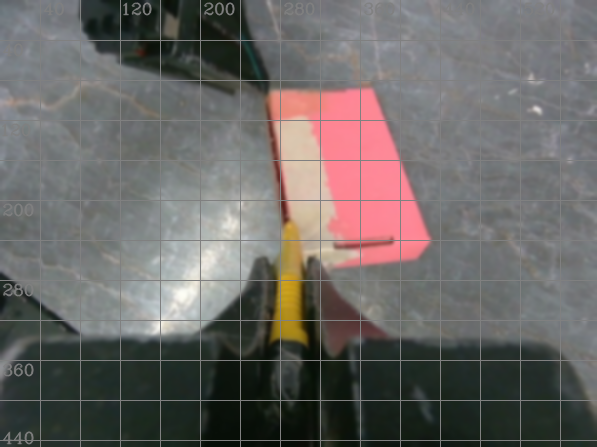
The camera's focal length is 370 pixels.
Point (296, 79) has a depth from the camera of twelve inches.
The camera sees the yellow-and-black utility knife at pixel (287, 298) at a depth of four inches.
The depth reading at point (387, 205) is eight inches.
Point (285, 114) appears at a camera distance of ten inches.
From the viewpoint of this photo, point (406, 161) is eleven inches away.
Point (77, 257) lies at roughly twelve inches from the camera.
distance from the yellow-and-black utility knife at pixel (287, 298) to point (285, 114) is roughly seven inches
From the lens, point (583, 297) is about eleven inches away.
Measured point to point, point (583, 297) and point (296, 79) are eleven inches apart.
